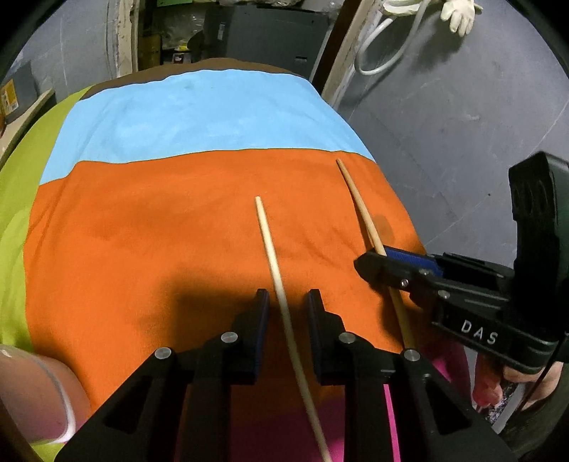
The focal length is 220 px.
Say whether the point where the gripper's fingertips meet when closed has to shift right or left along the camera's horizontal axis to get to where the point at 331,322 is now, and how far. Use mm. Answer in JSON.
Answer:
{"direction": "right", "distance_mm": 21}

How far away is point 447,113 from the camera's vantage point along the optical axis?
17.14 inches

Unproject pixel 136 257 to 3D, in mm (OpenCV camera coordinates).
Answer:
(-90, 10, 109)

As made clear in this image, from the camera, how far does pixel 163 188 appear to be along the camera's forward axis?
13.4 cm

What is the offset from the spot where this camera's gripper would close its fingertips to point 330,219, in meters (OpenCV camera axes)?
(0.033, -0.050, 0.029)

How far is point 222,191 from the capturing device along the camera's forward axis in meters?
0.15

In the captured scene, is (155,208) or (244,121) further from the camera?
(244,121)

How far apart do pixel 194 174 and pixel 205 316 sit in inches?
3.95

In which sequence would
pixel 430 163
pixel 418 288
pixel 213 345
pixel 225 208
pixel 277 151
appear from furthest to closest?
1. pixel 430 163
2. pixel 277 151
3. pixel 225 208
4. pixel 418 288
5. pixel 213 345

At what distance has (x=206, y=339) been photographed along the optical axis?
10.2cm

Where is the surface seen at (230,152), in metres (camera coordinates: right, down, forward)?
(-0.044, -0.071, 0.163)

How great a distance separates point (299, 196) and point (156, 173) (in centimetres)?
11.0

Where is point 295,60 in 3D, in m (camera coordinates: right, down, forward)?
(0.047, -0.893, 0.811)

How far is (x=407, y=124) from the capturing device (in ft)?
1.92

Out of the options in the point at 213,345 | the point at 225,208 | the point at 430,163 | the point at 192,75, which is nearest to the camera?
the point at 213,345

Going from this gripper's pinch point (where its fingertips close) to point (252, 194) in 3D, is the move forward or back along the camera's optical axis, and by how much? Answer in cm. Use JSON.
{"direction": "forward", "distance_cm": 2.1}

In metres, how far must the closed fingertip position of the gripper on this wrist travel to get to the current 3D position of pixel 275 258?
0.02

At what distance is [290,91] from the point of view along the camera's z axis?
0.765 feet

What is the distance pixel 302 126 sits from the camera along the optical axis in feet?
0.66

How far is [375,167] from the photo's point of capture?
0.21m

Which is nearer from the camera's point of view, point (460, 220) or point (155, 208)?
point (155, 208)

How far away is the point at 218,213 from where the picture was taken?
0.14m

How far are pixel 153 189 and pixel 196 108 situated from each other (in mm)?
103

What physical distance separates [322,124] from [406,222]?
0.14m

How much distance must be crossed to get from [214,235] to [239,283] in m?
0.03

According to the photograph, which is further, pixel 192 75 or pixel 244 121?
pixel 192 75

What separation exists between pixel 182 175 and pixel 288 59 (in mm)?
1058
